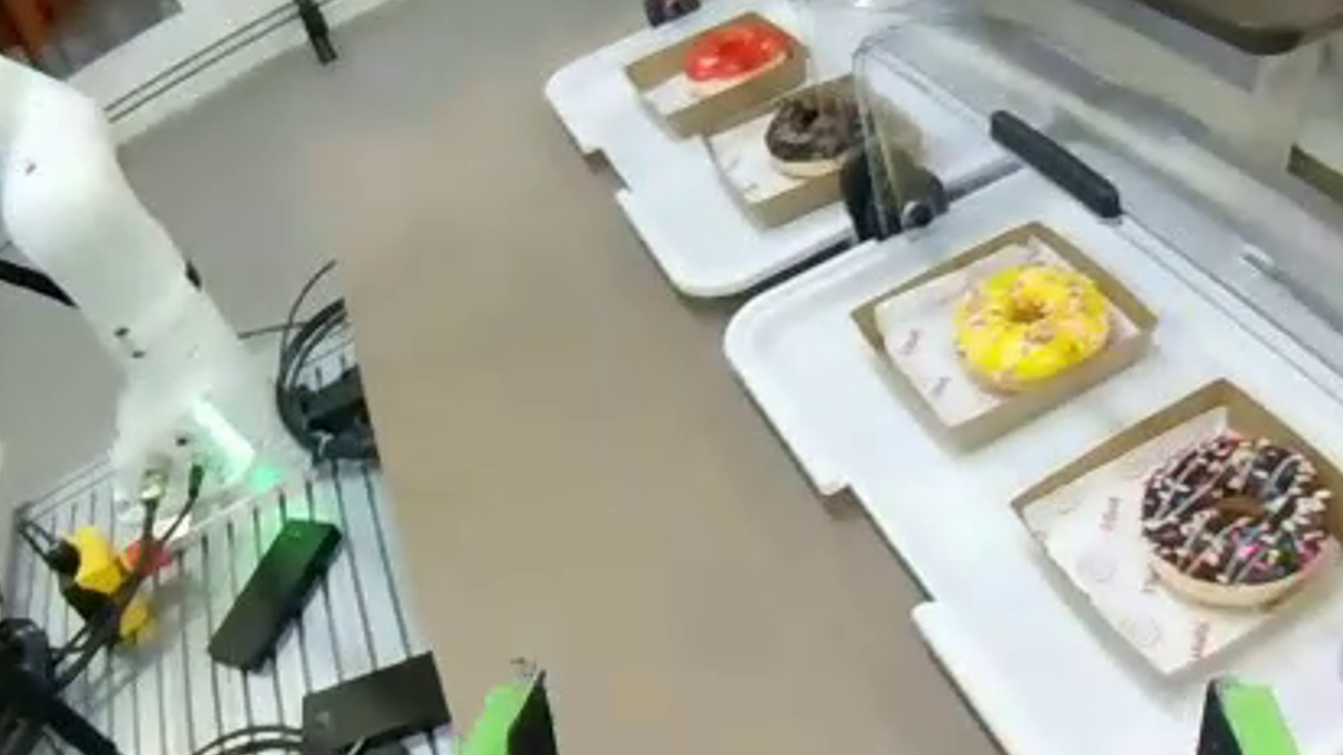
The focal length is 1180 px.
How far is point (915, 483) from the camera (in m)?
0.657
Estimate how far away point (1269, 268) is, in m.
0.449
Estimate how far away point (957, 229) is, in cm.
79.2
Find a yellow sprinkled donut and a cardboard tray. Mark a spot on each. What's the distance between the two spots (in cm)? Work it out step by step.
Yellow sprinkled donut: pixel (1029, 323), depth ≈ 68.4 cm
Cardboard tray: pixel (1006, 414), depth ≈ 65.9 cm
Difference across the image ≈ 5.6 cm
Depth difference = 68.4 − 65.9 = 2.5 cm
Total distance = √(difference across the image² + depth difference²) = √(5.6² + 2.5²) = 6.1 cm
